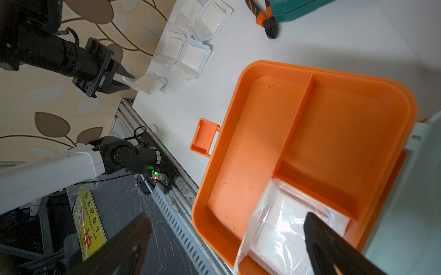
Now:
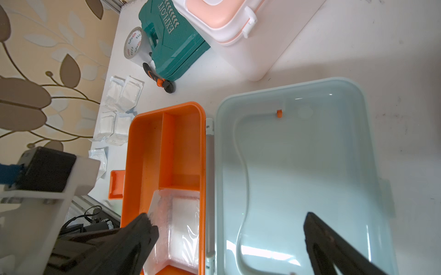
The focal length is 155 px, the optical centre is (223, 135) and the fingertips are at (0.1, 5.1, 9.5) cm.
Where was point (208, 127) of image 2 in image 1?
[417, 139]
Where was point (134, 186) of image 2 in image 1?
[223, 149]
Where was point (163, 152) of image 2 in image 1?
[289, 129]
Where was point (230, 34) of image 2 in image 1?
out of view
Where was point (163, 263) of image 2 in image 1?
[247, 252]
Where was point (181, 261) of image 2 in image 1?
[269, 264]
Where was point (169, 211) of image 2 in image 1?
[270, 203]
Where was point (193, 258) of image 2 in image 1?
[291, 272]
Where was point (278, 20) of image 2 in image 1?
out of view
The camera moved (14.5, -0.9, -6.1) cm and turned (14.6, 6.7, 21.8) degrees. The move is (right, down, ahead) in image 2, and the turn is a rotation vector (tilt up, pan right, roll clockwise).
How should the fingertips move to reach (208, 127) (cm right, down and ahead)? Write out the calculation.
In image 1: (417, 139)
Lens distortion: small
Corrected for the turn = (417, 139) rotated by (-14.6, -6.7, -21.8) degrees = (370, 115)
Parallax in x = 370 - 208 = 162 px
Pixels from centre = 370 - 223 = 147 px
Depth = (focal length * move right - pixels from centre * move ahead) / parallax = (155 * 14.5 - 147 * (-6.1)) / 162 = (2247.5 - (-896.7)) / 162 = 3144.2 / 162 = 19.4 cm
Right of the camera = (x - centre x) * depth / focal length = (208 - 223) * 19.4 / 155 = -1.9 cm
Down from the camera = (y - centre y) * depth / focal length = (127 - 135) * 19.4 / 155 = -1.0 cm
From the fingertips = (right, down, depth) - fingertips = (-1.9, -1.0, 19.4) - (0.1, 5.1, 9.5) = (-2.0, -6.1, 9.9) cm
Between the fingers? no
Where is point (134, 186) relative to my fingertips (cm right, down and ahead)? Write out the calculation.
In image 1: (223, 149)
Lens distortion: small
Corrected for the turn = (223, 149) rotated by (-14.6, -6.7, -21.8) degrees = (218, 192)
Parallax in x = 218 - 134 = 84 px
Pixels from centre = 218 - 223 = -5 px
Depth = (focal length * move right - pixels from centre * move ahead) / parallax = (155 * 14.5 - (-5) * (-6.1)) / 84 = (2247.5 - 30.5) / 84 = 2217 / 84 = 26.4 cm
Right of the camera ≈ -15.3 cm
Down from the camera ≈ 8.3 cm
From the fingertips = (right, down, depth) - fingertips = (-15.3, 8.3, 26.4) - (0.1, 5.1, 9.5) = (-15.4, 3.2, 16.9) cm
Between the fingers? no
